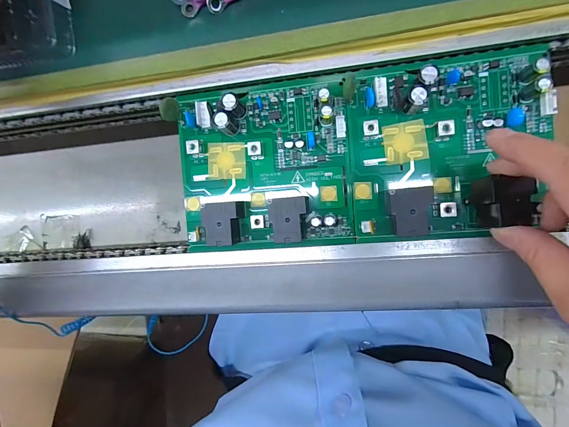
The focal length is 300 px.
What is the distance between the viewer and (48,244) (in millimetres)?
384

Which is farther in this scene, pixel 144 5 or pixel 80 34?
pixel 144 5

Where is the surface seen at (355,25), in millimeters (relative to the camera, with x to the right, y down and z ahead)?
(47, -125, 197)

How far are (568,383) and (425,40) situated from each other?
809 mm

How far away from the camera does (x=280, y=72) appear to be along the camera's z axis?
21.7cm

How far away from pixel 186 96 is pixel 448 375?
325 mm

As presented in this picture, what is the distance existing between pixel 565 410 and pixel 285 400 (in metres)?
0.79

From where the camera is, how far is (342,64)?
0.684 ft

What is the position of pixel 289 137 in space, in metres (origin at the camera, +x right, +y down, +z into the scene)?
(0.004, -0.057, 0.222)

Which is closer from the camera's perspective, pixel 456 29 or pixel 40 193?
pixel 456 29

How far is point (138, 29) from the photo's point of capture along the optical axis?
10.91 inches

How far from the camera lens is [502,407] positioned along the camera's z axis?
254 millimetres

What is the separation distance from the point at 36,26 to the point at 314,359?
335 millimetres

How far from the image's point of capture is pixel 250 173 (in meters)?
0.23

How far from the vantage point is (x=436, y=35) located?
0.638ft

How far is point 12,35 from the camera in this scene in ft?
0.74

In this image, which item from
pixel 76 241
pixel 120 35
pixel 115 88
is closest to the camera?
pixel 115 88

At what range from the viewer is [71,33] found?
0.23 m

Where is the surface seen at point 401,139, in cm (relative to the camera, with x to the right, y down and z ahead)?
(8.3, -5.3, 20.9)

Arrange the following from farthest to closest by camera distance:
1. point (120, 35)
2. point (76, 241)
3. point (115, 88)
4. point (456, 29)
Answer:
point (76, 241) → point (120, 35) → point (115, 88) → point (456, 29)

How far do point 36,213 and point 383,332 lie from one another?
444 mm

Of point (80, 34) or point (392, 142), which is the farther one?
point (80, 34)
